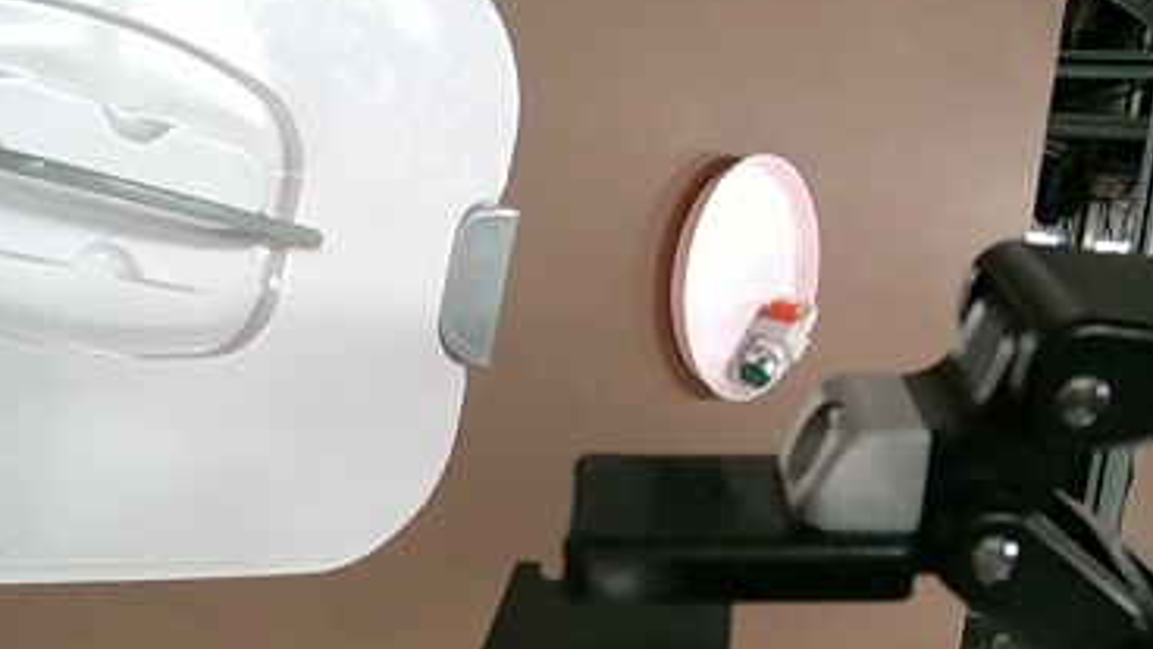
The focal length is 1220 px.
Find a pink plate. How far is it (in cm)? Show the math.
Location: (750, 230)
Edge pixels: (733, 399), (757, 159)
Apparent size = √((757 - 733)² + (399 - 159)²) = 241 px
Physical size ≈ 17.8 cm
Distance = focal length × physical size / apparent size = 1220 × 17.8 / 241 = 90.1 cm
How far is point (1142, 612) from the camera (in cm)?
12.4
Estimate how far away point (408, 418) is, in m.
0.465
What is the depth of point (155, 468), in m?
0.385
